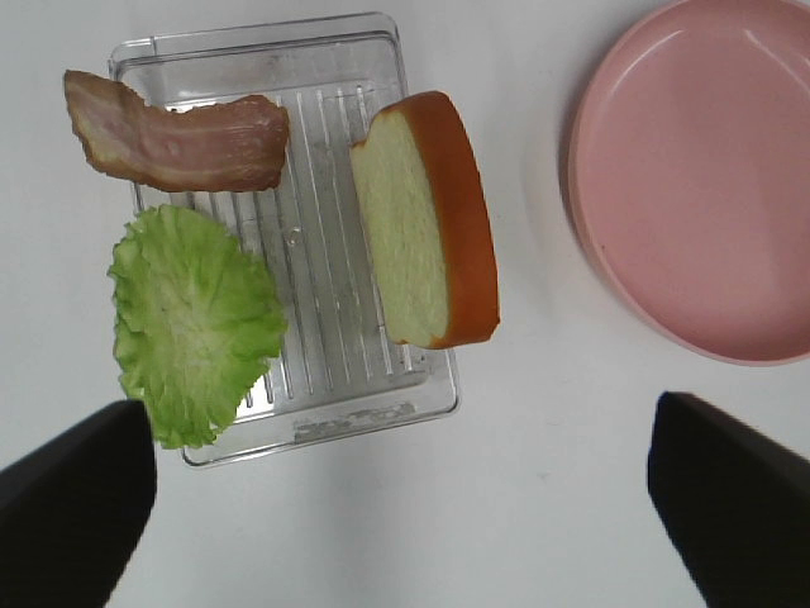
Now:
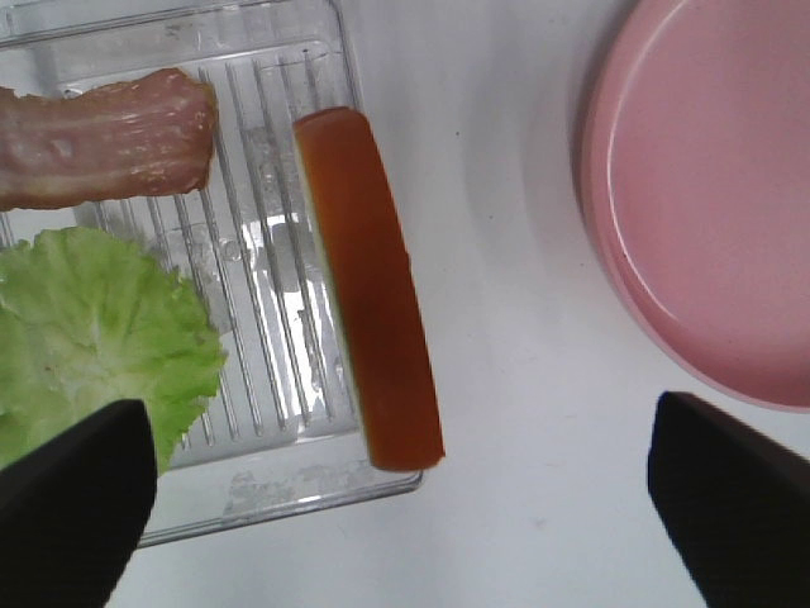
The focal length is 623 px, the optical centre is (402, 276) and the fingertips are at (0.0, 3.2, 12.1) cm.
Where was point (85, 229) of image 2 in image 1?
[188, 210]
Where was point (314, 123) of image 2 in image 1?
[410, 97]
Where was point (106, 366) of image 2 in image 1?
[197, 322]
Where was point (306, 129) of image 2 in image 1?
[404, 102]
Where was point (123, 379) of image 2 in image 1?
[208, 335]
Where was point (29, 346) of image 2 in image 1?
[153, 288]
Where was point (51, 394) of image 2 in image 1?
[165, 330]
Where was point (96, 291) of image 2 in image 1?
[194, 260]
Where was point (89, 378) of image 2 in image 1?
[185, 328]
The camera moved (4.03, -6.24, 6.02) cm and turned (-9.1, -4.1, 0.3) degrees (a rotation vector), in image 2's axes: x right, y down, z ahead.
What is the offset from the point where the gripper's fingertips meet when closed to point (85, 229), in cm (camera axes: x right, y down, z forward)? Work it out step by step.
In image 1: (188, 210)
Lens distortion: small
Without the rotation = (188, 210) rotated by (9.1, 4.1, -0.3) degrees = (231, 111)
Disparity in x = 231 − 85 = 146 px
Pixels from centre = 231 − 402 = -171 px
Depth = (focal length × move right − pixels from centre × move ahead) ÷ disparity = (623 × 4.03 − (-171) × 6.02) ÷ 146 = (2510.69 − (-1029.42)) ÷ 146 = 3540.11 ÷ 146 = 24.2 cm
Right of the camera = (x − centre x) × depth ÷ focal length = (85 − 402) × 24.2 ÷ 623 = -12.3 cm
Down from the camera = (y − centre y) × depth ÷ focal length = (229 − 276) × 24.2 ÷ 623 = -1.8 cm
From the fingertips = (right, down, depth) − fingertips = (-12.3, -1.8, 24.2) − (0.0, 3.2, 12.1) = (-12.3, -5.0, 12.1) cm
Between the fingers? no
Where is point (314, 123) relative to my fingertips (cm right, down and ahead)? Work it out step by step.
In image 1: (410, 97)
Lens distortion: small
Without the rotation = (410, 97) rotated by (9.1, 4.1, -0.3) degrees = (455, -17)
Disparity in x = 455 − 314 = 141 px
Pixels from centre = 455 − 402 = 53 px
Depth = (focal length × move right − pixels from centre × move ahead) ÷ disparity = (623 × 4.03 − 53 × 6.02) ÷ 141 = (2510.69 − 319.06) ÷ 141 = 2191.63 ÷ 141 = 15.5 cm
Right of the camera = (x − centre x) × depth ÷ focal length = (314 − 402) × 15.5 ÷ 623 = -2.2 cm
Down from the camera = (y − centre y) × depth ÷ focal length = (123 − 276) × 15.5 ÷ 623 = -3.8 cm
From the fingertips = (right, down, depth) − fingertips = (-2.2, -3.8, 15.5) − (0.0, 3.2, 12.1) = (-2.2, -7.0, 3.4) cm
Between the fingers? no
